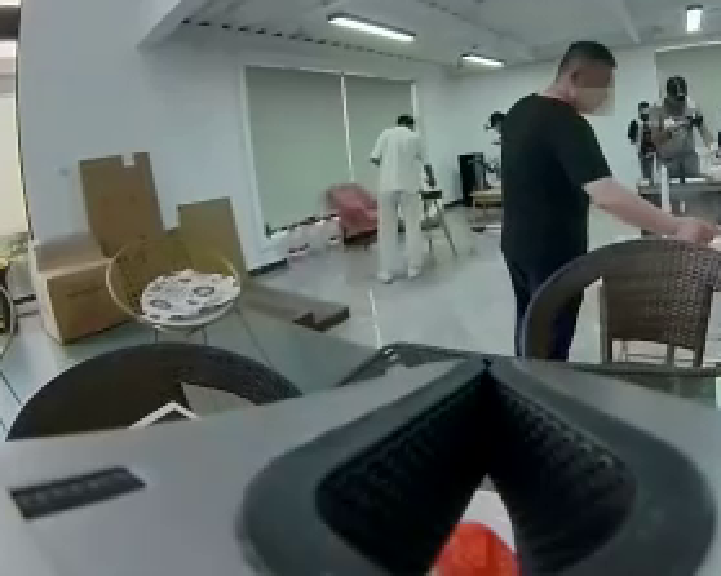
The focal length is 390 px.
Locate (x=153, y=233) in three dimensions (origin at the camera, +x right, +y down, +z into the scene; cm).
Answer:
(-182.8, -38.8, 349.7)

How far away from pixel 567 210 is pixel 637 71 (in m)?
4.817

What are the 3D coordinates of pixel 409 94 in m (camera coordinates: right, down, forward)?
(0.616, -2.851, 5.341)

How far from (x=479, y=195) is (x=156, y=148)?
3.825 m

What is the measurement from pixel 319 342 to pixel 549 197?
1376mm

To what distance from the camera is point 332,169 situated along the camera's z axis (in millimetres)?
5005

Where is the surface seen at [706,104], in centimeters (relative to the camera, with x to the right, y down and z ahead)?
(446.5, -219.0, 333.5)

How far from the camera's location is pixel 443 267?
152.99 inches

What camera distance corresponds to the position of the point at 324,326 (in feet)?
9.735

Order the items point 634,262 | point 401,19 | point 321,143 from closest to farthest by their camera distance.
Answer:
point 634,262 → point 401,19 → point 321,143

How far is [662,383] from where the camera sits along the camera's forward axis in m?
0.402

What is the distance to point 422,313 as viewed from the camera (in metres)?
3.066

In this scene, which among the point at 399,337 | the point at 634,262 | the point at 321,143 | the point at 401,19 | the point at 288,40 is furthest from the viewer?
the point at 321,143

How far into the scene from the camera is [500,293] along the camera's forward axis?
3.108 m

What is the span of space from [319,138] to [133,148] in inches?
85.21

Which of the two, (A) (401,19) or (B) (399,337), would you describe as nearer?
(B) (399,337)

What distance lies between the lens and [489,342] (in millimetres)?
2509

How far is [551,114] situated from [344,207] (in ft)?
13.446

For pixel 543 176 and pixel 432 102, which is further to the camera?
pixel 432 102

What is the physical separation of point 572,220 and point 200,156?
3748 millimetres

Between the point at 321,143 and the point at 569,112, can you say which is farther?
the point at 321,143

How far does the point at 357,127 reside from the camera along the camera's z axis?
5107 mm

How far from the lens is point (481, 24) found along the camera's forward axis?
143.91 inches
